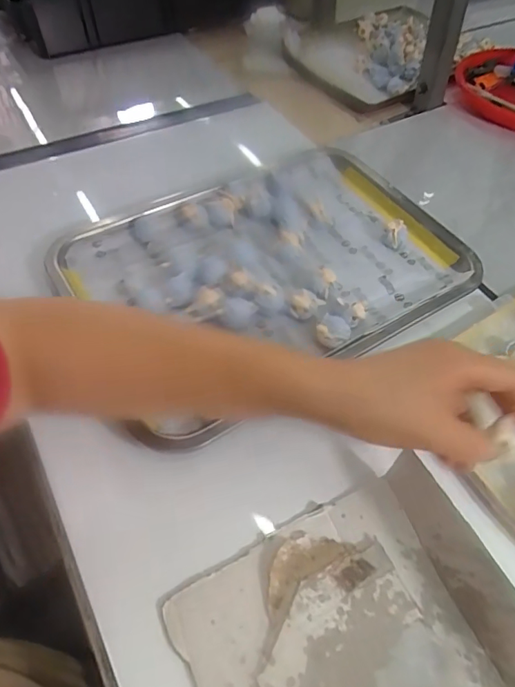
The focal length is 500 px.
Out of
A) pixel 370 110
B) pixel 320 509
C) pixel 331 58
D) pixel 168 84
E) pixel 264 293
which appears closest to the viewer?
pixel 320 509

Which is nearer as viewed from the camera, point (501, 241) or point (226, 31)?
point (501, 241)

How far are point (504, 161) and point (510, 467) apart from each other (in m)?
0.414

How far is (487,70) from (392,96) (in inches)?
6.77

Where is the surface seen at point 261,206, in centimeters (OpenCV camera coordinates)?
(0.5, -14.5, 51.8)

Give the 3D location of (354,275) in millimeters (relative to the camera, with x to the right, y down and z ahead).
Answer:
(95, -67, 479)

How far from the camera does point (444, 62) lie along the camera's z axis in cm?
65.2

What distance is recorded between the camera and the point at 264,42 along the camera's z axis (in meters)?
0.805

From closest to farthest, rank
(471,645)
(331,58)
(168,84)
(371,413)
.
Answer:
1. (371,413)
2. (471,645)
3. (331,58)
4. (168,84)

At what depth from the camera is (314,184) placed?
553 mm

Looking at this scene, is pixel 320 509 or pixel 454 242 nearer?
pixel 320 509

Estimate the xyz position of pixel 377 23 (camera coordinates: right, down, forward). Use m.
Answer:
(0.203, -0.543, 0.801)

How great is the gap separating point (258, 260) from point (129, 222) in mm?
135

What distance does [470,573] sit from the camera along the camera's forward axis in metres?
0.295

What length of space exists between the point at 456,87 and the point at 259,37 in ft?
1.148

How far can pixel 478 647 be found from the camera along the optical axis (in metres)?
0.297

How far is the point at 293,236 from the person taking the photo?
0.482 metres

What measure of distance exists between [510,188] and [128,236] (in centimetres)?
43.9

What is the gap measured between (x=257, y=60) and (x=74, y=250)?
1.673 ft

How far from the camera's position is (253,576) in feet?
1.064

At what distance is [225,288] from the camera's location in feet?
1.464

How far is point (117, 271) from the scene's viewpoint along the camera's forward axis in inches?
18.93

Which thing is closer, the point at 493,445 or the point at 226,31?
the point at 493,445
